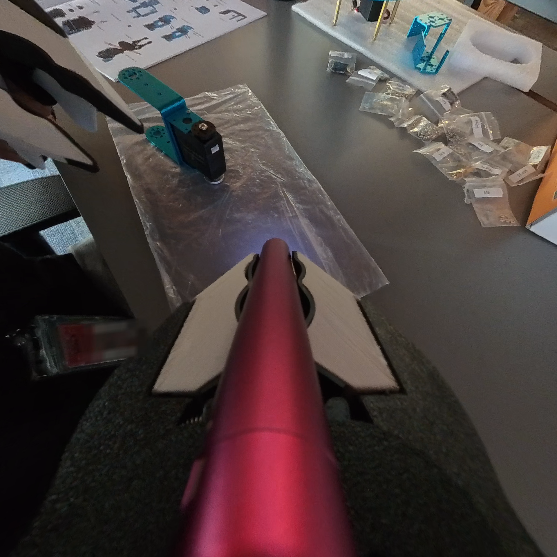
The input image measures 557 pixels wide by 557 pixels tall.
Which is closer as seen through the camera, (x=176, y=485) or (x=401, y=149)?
(x=176, y=485)

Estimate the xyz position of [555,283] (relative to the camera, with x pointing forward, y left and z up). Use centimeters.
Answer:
(21.3, -25.3, -0.4)

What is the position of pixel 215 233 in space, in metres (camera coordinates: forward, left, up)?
(0.213, 0.057, 0.041)

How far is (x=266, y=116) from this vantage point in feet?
0.93

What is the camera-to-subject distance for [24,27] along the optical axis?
0.14 meters

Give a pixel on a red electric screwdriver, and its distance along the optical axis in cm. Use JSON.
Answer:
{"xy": [265, 407], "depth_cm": 4.5}

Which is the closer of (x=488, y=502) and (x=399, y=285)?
(x=488, y=502)

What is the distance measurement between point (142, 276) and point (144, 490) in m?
0.18

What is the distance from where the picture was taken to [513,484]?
5.91 inches

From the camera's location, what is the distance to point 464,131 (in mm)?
289

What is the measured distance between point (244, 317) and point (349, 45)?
1.614 ft

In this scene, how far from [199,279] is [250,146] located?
167 mm

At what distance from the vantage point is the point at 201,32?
35.0 cm

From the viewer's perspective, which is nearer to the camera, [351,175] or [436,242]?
[436,242]

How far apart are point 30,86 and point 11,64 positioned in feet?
0.04

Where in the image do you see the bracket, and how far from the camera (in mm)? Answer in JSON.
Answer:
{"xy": [162, 99], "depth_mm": 199}

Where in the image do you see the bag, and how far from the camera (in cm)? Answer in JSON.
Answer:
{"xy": [256, 195], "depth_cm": 23.3}

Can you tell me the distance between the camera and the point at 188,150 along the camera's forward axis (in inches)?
8.49

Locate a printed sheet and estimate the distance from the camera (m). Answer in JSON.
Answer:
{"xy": [144, 27], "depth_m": 0.345}

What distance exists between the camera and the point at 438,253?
0.719ft

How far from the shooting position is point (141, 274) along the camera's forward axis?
193 millimetres
